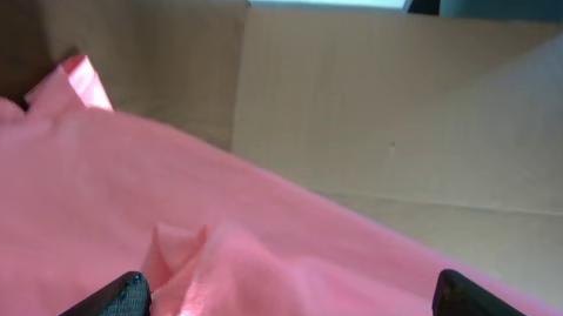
**Question:** How far away from the viewer does the surface at (342, 85) sit, in centimetres? Digits only.
**Answer:** 85.3

**Question:** How far off is the surface at (100, 155) from whoever took this picture, in centimetres? Digits only.
**Answer:** 22.0

**Question:** Estimate depth: the surface at (82, 139). (in centimetres) Digits only.
**Answer:** 22.8

**Question:** How far from the camera would you say the surface at (114, 135) is, in centimetres? Digits only.
**Answer:** 23.4

**Question:** Find out if the surface at (527, 116) is farther than 40 centimeters from the camera
**Answer:** Yes

**Question:** So how far away from us is the surface at (484, 7) in this picture, in centimetres? Digits only.
**Answer:** 107.7

**Question:** How far into the scene is the surface at (548, 115), counting from the camera, in centimetres? Digits only.
**Answer:** 79.7

